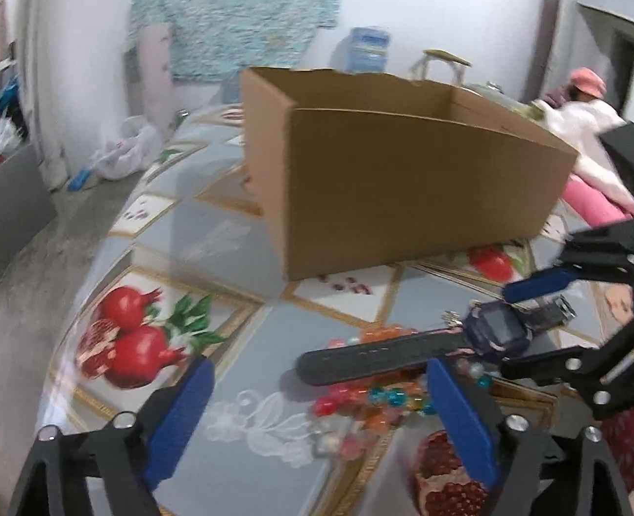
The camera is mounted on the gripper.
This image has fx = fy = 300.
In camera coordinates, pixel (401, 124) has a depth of 5.5in.
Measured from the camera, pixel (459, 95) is 13.8in away.
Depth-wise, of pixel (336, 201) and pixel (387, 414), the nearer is pixel (387, 414).
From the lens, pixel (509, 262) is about 9.3in away.
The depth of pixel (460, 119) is 14.3in.
